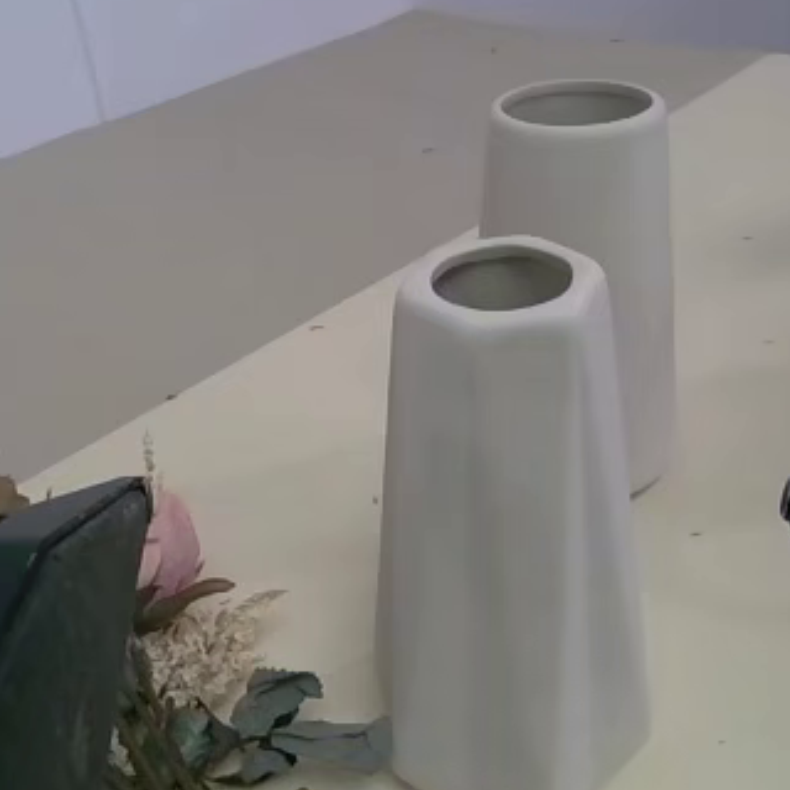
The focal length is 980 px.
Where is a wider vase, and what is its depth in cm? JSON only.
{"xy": [512, 662], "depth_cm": 23.3}
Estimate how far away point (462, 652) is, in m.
0.231
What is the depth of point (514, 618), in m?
0.227
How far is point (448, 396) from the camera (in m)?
0.202
